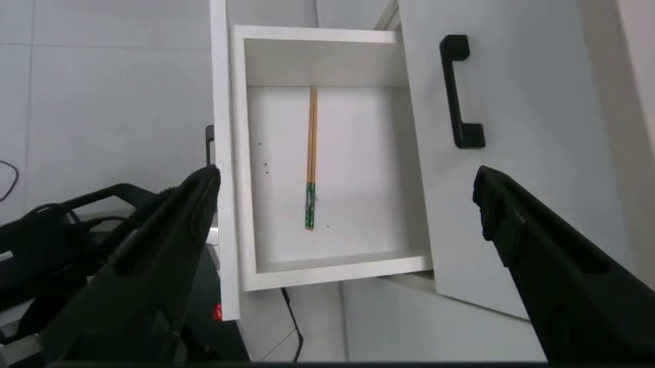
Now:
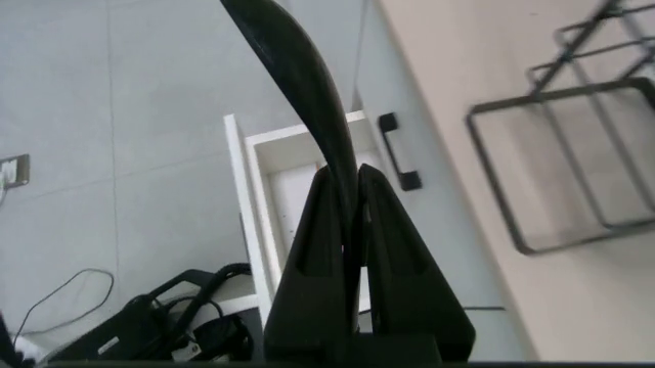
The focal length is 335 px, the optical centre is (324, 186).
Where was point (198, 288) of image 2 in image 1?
[131, 208]
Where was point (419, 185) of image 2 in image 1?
[481, 143]
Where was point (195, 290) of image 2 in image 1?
[128, 210]
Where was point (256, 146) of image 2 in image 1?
[246, 41]
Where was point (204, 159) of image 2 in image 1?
[160, 53]
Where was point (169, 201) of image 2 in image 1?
[106, 95]
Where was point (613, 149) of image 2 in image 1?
out of view
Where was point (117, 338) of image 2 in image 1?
[10, 253]
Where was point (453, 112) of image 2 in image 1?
[651, 37]
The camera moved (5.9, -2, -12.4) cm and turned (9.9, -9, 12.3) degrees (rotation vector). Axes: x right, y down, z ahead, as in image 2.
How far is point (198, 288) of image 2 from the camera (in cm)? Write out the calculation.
Match in image 1: (131, 208)
Lens distortion: small
With the camera's turn undone = (131, 208) rotated by (-9.9, 9, -12.3) degrees = (205, 297)
Shift in y = 297 - 288 = 9 px, too small to triangulate
Depth by eye ~ 77.5 cm
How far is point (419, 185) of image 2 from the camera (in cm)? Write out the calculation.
Match in image 1: (481, 143)
Lens distortion: small
With the camera's turn undone = (481, 143) rotated by (-9.9, 9, -12.3) degrees = (539, 159)
Shift in x = 539 - 419 = 120 px
Pixels from centre = 539 - 324 = 215 px
Depth = (focal length * move right - pixels from centre * move ahead) / shift = (335 * 5.9 - 215 * (-12.4)) / 120 = (1976.5 - (-2666)) / 120 = 4642.5 / 120 = 38.7 cm
